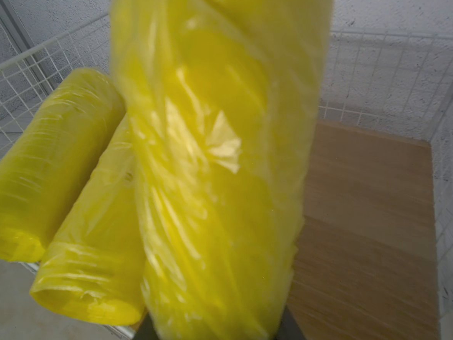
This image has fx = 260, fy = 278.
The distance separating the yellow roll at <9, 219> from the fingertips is 12.1 cm.
